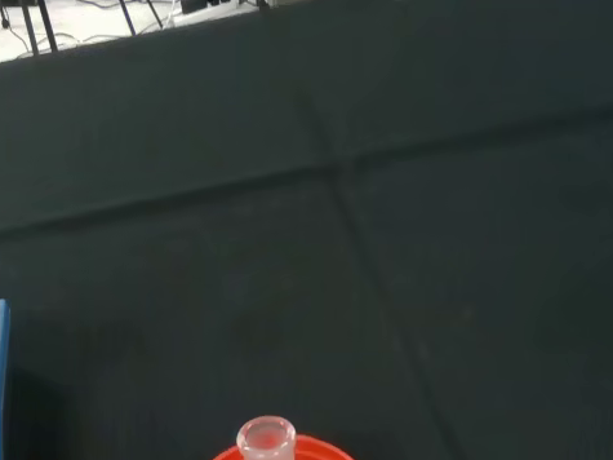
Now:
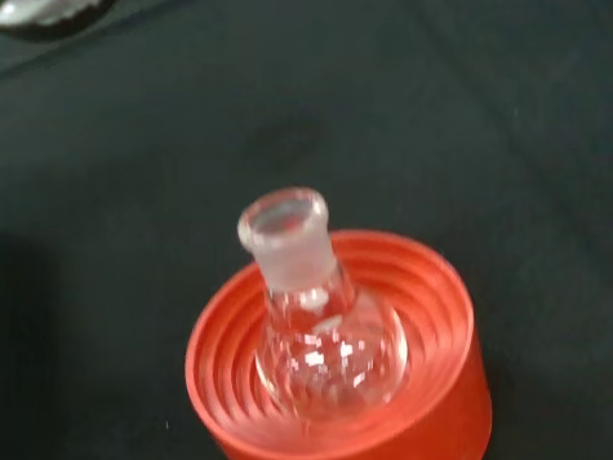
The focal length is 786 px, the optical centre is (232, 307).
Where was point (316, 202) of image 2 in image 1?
[289, 428]
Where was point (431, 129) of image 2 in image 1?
[364, 349]
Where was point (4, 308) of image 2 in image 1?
[23, 434]
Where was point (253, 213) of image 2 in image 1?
[247, 428]
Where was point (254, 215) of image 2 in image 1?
[248, 429]
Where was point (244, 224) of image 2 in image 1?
[241, 434]
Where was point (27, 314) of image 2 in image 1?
[42, 443]
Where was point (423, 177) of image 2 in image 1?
[355, 386]
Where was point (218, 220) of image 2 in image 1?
[201, 390]
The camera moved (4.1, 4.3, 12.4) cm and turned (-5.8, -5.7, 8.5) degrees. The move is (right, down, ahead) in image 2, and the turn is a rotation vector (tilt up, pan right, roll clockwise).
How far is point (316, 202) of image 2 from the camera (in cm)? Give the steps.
In image 1: (289, 428)
Lens distortion: small
With the camera's turn undone = (289, 428) rotated by (5.8, 5.7, -8.5) degrees = (379, 333)
Disparity in y = 333 − 202 = 131 px
Pixels from centre = 333 − 307 = 26 px
Depth = (focal length × move down − pixels from centre × move ahead) / disparity = (786 × 4.3 − 26 × 12.4) / 131 = (3379.8 − 322.4) / 131 = 3057.4 / 131 = 23.3 cm
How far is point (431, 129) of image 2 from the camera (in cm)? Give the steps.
In image 1: (364, 349)
Lens distortion: small
With the camera's turn undone = (364, 349) rotated by (5.8, 5.7, -8.5) degrees = (445, 243)
Disparity in y = 243 − 129 = 114 px
Pixels from centre = 243 − 307 = -64 px
Depth = (focal length × move down − pixels from centre × move ahead) / disparity = (786 × 4.3 − (-64) × 12.4) / 114 = (3379.8 − (-793.6)) / 114 = 4173.4 / 114 = 36.6 cm
